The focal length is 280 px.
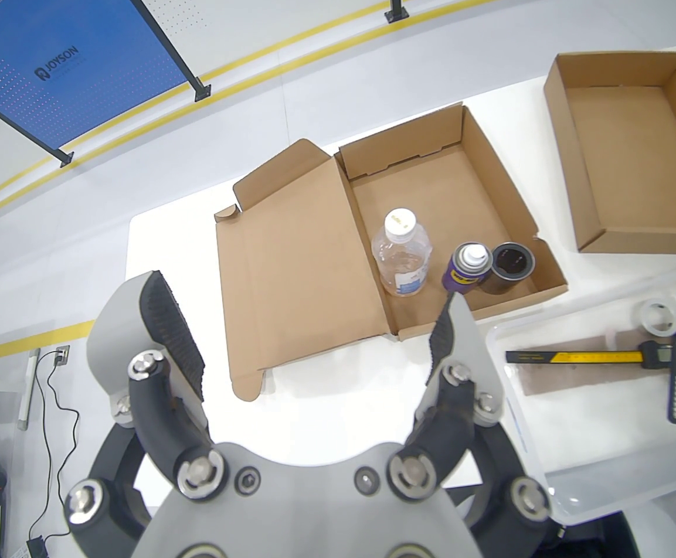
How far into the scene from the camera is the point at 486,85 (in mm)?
1506

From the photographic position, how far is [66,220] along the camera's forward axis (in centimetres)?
193.9

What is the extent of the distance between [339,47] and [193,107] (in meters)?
1.140

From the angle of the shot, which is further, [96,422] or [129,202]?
[129,202]

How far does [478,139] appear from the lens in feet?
1.441

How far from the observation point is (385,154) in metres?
0.492

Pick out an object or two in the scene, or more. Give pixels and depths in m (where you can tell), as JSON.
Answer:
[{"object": "black cable", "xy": [55, 406]}, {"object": "bench", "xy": [326, 394], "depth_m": 0.423}, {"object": "socket", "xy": [60, 354], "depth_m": 1.509}]

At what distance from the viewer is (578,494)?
0.323 meters

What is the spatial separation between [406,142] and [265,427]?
52.0 cm

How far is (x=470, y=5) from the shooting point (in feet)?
5.663

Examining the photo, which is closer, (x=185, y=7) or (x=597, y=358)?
(x=597, y=358)

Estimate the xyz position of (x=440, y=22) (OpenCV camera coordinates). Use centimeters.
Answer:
(64.7, -161.3, 173.7)

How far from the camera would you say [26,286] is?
1.815 meters

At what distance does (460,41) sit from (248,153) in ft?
4.690

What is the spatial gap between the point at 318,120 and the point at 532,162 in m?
1.495

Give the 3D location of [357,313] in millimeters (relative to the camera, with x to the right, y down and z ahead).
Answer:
(26, 48, 389)

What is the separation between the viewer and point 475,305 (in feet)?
1.354

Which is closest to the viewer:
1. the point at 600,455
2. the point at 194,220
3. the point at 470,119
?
the point at 600,455
